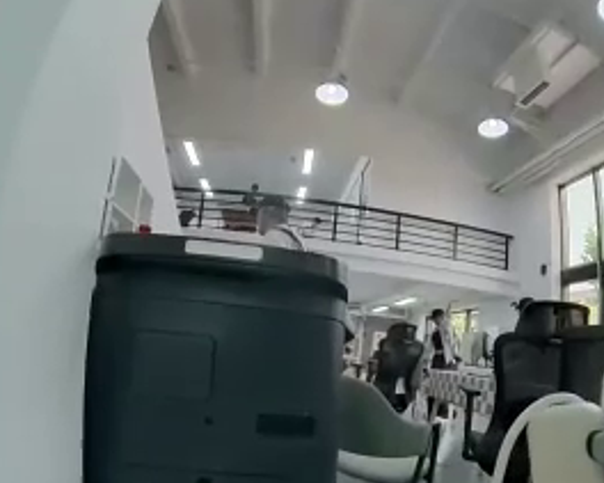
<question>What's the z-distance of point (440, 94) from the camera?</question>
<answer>662 centimeters</answer>
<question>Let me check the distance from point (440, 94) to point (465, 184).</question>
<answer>206 centimeters</answer>
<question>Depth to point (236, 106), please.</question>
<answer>684 centimeters</answer>
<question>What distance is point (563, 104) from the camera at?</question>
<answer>564 centimeters</answer>
